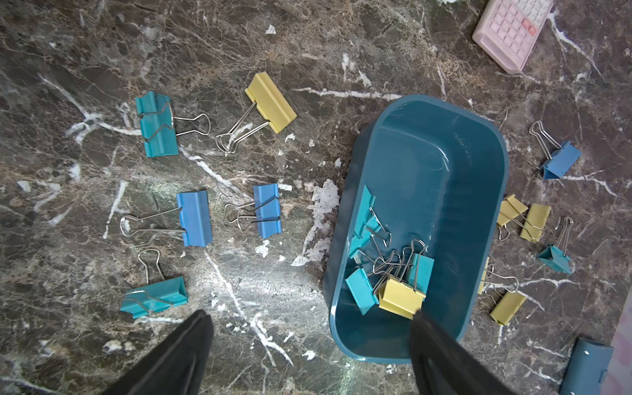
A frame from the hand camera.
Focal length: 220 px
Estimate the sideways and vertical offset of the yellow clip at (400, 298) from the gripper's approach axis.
0.109 meters right, 0.129 meters down
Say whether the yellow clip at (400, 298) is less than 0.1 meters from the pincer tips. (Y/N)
N
